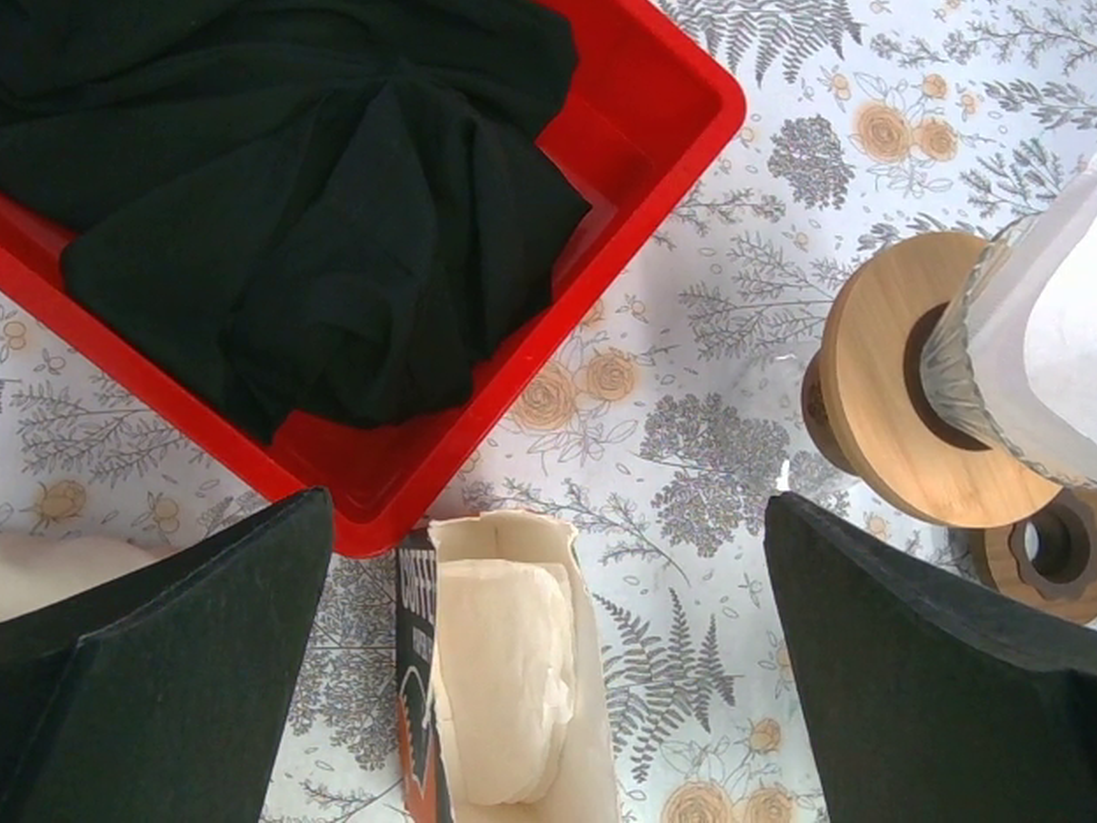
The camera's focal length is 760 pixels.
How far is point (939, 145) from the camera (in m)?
0.495
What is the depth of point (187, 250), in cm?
32.4
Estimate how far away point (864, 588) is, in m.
0.102
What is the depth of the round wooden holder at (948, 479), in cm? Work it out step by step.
Actual size ≈ 10.9 cm
Edges: (872, 257), (954, 526)
Apparent size = √((954 - 872)² + (526 - 257)²) = 281 px
Depth = focal length · actual size / apparent size = 760 · 10.9 / 281 = 29.5 cm
